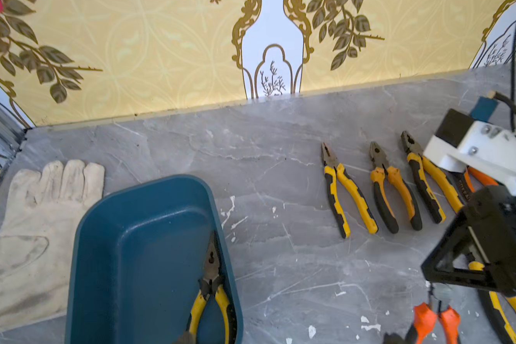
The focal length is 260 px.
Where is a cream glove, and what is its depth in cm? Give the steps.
Pixel: (20, 287)
Edges: (10, 328), (61, 163)
Size in the image = √((61 - 10)² + (328 - 163)²) = 173 px
Actual size ≈ 24.1 cm
Distance = focal length · actual size / size in the image = 260 · 24.1 / 173 = 36.2 cm
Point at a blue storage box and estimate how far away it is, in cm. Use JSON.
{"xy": [144, 232], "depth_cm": 37.0}
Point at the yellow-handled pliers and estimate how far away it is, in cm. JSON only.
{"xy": [211, 284], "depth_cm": 32.0}
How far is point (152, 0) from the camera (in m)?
0.413
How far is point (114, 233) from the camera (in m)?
0.354
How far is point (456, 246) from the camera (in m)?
0.202
